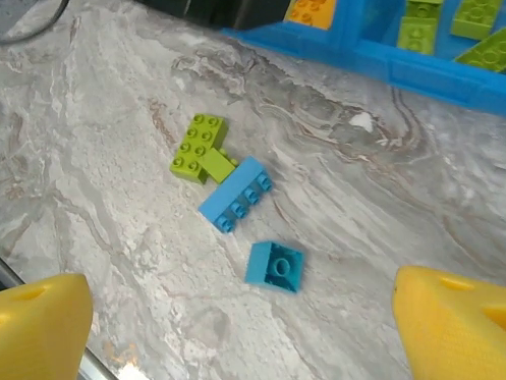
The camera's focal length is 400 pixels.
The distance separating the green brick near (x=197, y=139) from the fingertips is 29.0 centimetres.
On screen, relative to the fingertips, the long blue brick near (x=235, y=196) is higher.
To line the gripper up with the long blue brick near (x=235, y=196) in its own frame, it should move 0.1 centimetres left and 11.0 centimetres down.
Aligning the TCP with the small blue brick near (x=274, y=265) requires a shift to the right.
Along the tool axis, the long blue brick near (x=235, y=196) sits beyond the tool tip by 20.5 centimetres.
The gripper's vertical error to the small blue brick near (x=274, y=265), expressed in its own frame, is 14.1 centimetres down.
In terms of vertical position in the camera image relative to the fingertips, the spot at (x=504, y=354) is further down.
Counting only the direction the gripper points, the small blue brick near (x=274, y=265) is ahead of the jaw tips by 15.9 centimetres.
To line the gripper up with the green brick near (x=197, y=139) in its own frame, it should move 3.8 centimetres left and 9.0 centimetres down.
